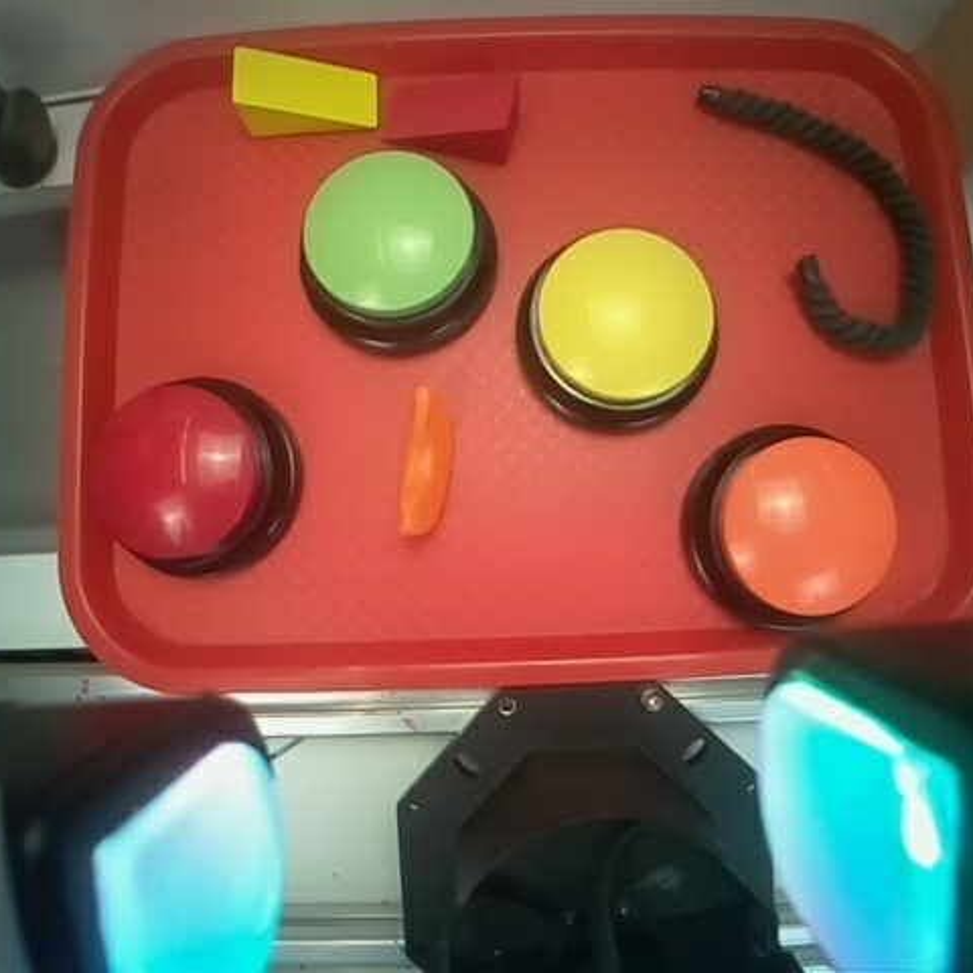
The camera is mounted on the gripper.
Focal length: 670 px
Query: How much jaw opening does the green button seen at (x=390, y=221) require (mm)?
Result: 73 millimetres
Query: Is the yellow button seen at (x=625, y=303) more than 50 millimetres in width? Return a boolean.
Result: true
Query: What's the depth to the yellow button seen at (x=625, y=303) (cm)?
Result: 27.6 centimetres
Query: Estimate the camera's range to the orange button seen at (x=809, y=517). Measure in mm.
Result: 264 millimetres
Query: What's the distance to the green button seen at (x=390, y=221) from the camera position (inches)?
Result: 11.0 inches
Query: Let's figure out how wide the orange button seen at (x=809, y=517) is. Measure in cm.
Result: 7.2 centimetres
